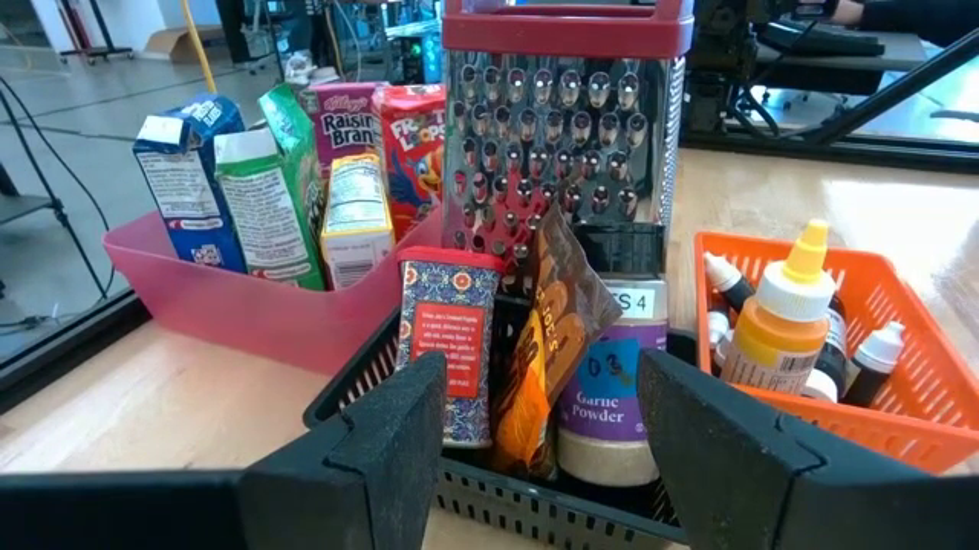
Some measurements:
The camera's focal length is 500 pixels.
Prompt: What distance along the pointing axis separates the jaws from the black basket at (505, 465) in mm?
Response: 65

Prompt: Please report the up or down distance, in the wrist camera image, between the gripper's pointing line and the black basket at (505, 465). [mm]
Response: down: 83

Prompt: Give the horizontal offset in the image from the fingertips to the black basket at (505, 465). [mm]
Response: left: 6

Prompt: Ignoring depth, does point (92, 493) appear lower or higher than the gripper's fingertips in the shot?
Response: lower

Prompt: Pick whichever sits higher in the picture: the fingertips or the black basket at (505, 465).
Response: the fingertips

